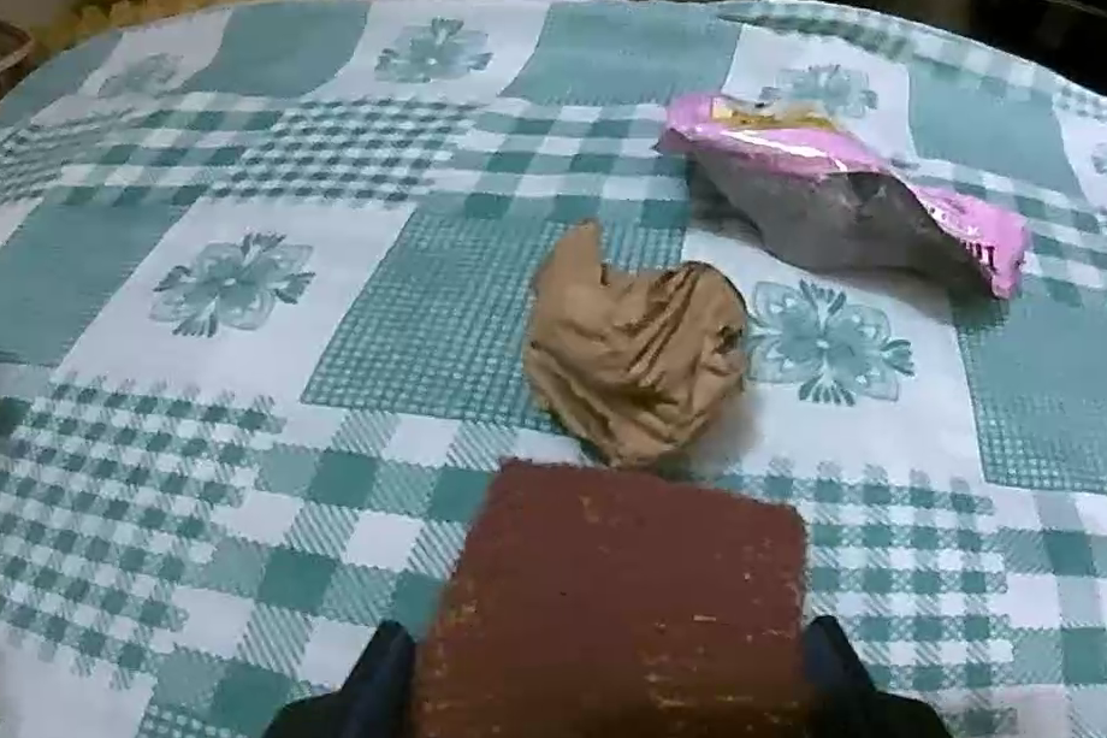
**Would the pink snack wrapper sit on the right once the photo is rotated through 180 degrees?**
No

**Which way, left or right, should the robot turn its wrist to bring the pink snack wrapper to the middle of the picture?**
Right

